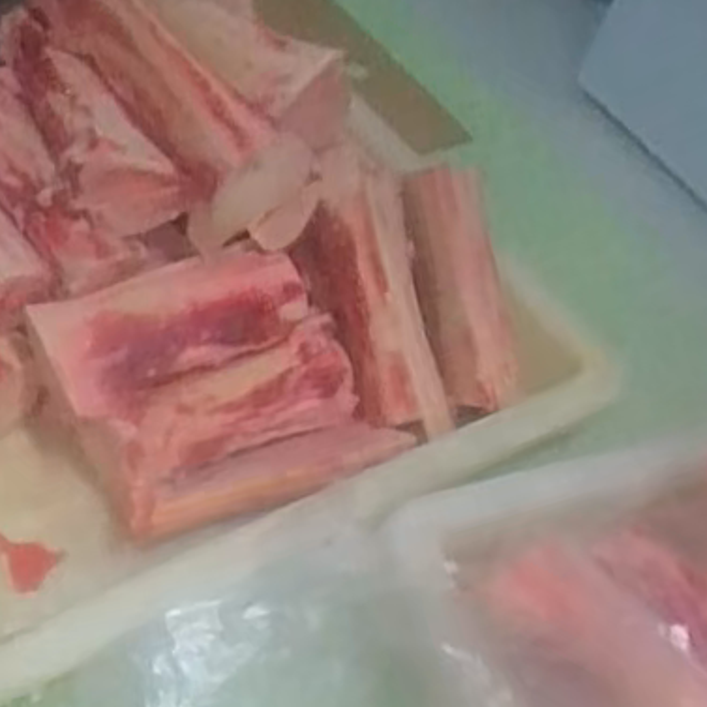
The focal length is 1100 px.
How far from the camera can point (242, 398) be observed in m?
0.730

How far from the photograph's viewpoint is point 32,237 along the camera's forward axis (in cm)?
69.9

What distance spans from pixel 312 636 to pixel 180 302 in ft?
0.772

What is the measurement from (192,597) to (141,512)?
0.269ft

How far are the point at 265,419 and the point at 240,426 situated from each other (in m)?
0.019

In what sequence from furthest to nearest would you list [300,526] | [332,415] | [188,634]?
[332,415] → [300,526] → [188,634]

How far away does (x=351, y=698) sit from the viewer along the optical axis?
60.7 cm

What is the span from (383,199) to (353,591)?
30.1cm

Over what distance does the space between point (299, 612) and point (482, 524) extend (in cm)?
14.2

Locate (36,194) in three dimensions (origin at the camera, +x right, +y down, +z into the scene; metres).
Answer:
(-0.210, -0.106, 0.704)

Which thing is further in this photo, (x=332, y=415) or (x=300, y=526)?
(x=332, y=415)

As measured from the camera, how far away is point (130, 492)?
656mm

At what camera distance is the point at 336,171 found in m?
0.755

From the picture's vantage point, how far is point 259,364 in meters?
0.740

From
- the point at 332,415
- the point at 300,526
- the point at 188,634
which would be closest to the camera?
the point at 188,634

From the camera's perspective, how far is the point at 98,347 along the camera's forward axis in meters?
0.671

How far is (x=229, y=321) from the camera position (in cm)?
72.8

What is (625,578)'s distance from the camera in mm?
622

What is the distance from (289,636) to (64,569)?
0.567 feet

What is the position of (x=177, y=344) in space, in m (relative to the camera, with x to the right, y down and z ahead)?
(-0.114, -0.006, 0.701)

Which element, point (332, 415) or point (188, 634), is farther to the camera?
point (332, 415)

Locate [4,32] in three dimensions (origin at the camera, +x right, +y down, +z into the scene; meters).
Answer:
(-0.258, -0.239, 0.776)
